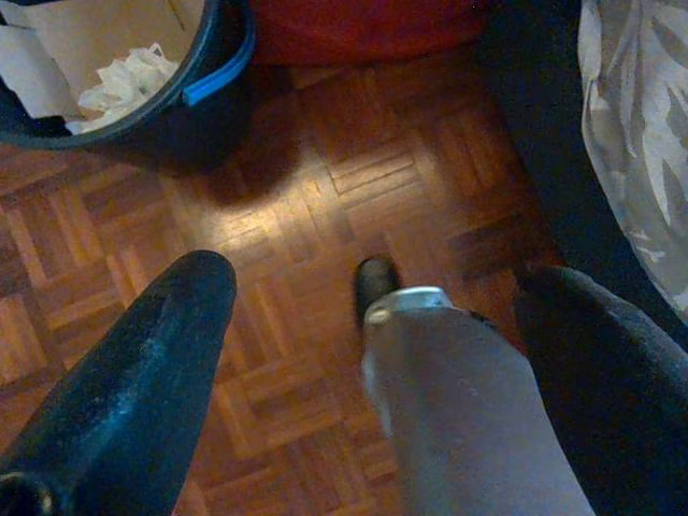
The black waste bin at pixel (219,66) appears at a camera distance of 38.1 centimeters.
The distance from the camera to the spot at (659,294) minus the distance to the spot at (552,389) comes out to 31.5 centimeters.
Along the camera's viewing axis, the spot at (565,56) is 40.4 centimeters out.
Comparing the spot at (325,116) and the spot at (672,33), the smaller distance from the camera belongs to the spot at (672,33).
The spot at (297,217) sits 63.2 centimeters from the camera.
In the real scene, the spot at (672,33) and the black waste bin at pixel (219,66) are separated by 34.9 centimeters, point to point.
Looking through the camera, the spot at (344,186) is about 63.3 centimeters away.
The vector from the spot at (325,116) to the spot at (565,56) has a length of 33.0 centimeters.
